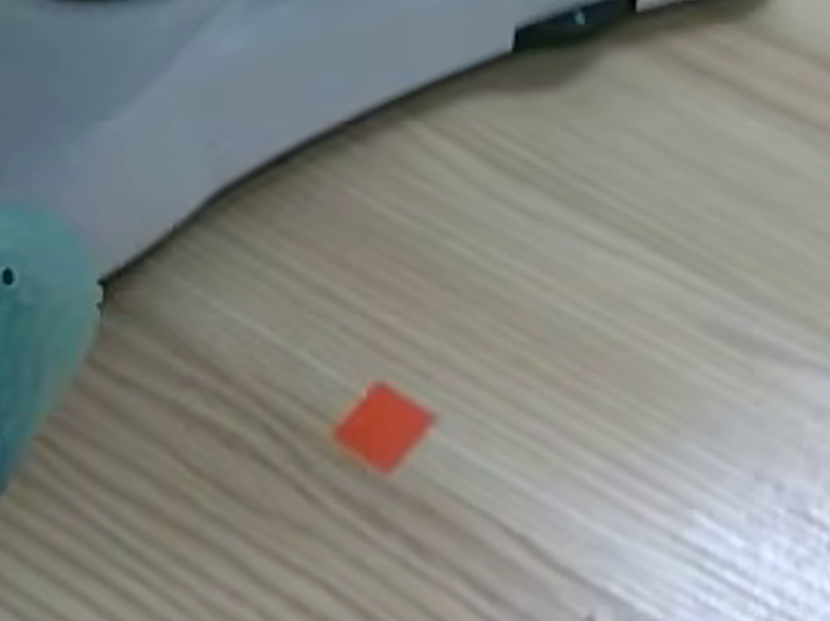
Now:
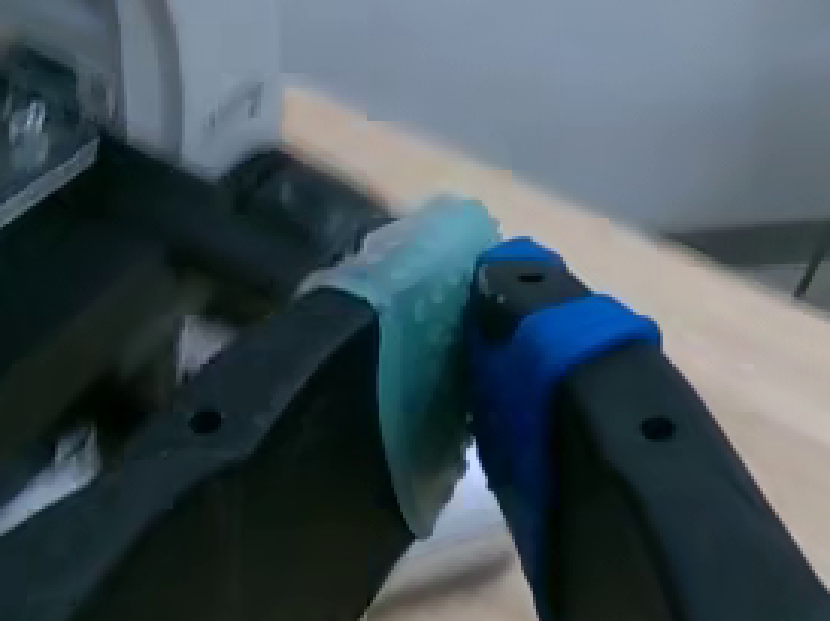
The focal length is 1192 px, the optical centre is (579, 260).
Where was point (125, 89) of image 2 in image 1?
out of view
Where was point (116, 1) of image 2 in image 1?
out of view
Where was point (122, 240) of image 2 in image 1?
out of view
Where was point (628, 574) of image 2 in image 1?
on the gripper
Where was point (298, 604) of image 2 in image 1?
on the gripper
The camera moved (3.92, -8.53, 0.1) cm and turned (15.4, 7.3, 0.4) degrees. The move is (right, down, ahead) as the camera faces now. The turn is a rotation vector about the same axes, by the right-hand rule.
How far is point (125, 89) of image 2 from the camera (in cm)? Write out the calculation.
Match in image 1: out of view, so can't triangulate
Depth by eye ≈ 28.0 cm
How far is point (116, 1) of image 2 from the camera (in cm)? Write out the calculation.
Match in image 1: out of view, so can't triangulate
Depth by eye ≈ 26.4 cm
